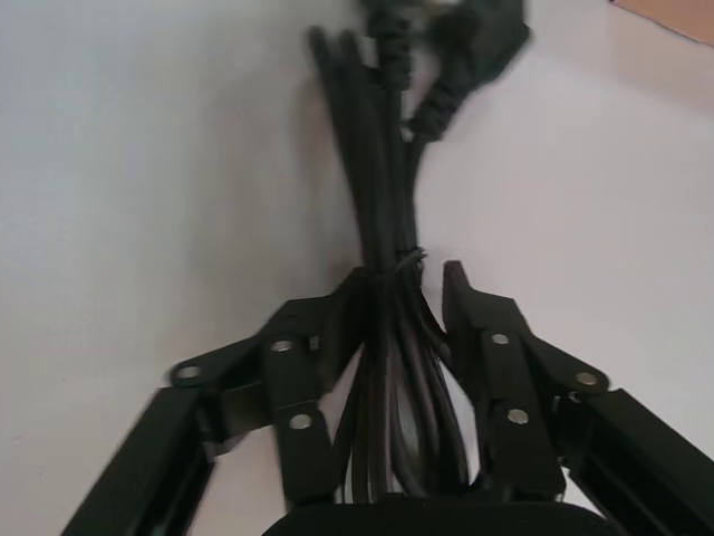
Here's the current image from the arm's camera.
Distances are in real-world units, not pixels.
Query: Based on this photo, what's the distance between the spot at pixel 291,142 and the spot at pixel 21,484? Round it.
Result: approximately 14 cm
Query: The spot at pixel 500,475 or the spot at pixel 291,142: which one is nearer the camera?
Result: the spot at pixel 500,475
Query: I need to know if the spot at pixel 21,484 is closer than 40 cm to the camera. Yes or no?
Result: yes
Query: Let me check the distance from the spot at pixel 19,212 to the spot at pixel 500,475. Round it.
Result: approximately 15 cm
Query: Tell me how far it is between the spot at pixel 311,202 and the spot at pixel 185,281. Round it.
Result: approximately 5 cm
Query: Distance of the spot at pixel 311,277 from the lens? Round it.
Result: approximately 18 cm
